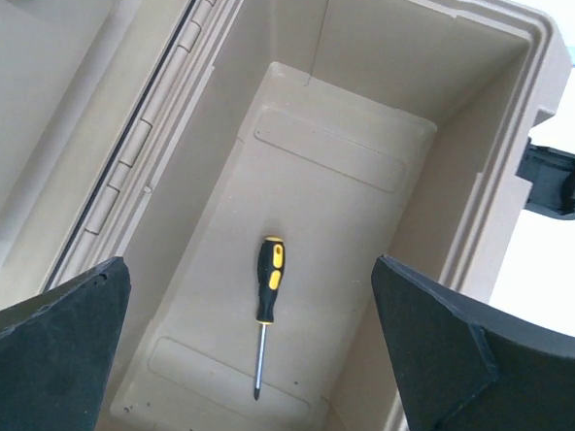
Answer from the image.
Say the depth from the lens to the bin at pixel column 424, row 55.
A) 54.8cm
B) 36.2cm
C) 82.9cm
B)

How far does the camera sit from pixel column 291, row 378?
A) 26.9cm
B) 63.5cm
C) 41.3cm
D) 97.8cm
C)

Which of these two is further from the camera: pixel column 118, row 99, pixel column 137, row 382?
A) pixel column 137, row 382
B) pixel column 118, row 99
A)

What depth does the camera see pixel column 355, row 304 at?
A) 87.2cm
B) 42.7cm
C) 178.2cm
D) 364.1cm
B)

